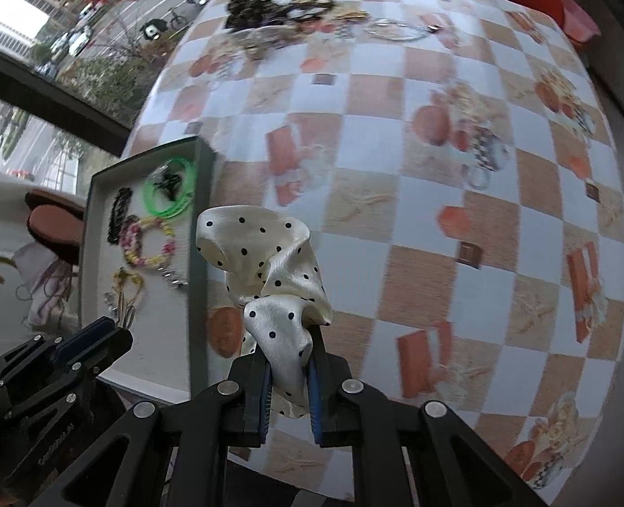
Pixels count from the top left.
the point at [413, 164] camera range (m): 0.243
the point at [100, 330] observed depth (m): 0.152
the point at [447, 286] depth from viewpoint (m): 0.220
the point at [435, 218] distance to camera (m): 0.231
